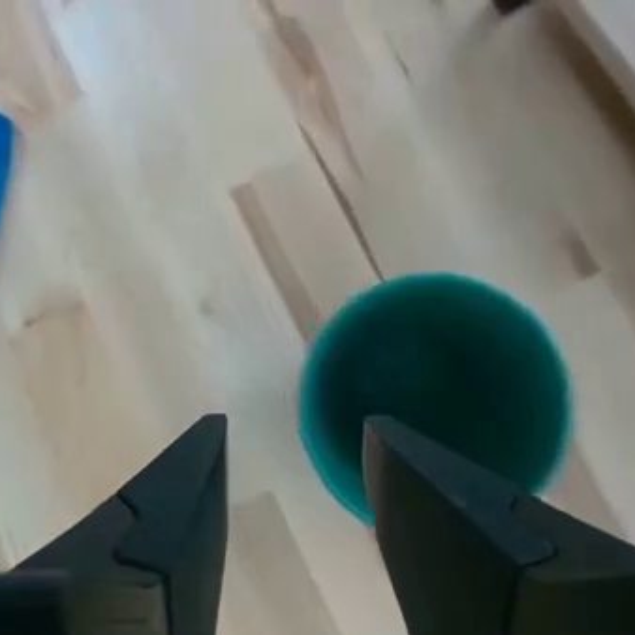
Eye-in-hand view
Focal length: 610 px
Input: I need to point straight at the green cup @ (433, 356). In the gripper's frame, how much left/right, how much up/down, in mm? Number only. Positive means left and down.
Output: [-63, 40]
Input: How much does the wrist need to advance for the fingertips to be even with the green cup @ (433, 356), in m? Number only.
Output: 0.135
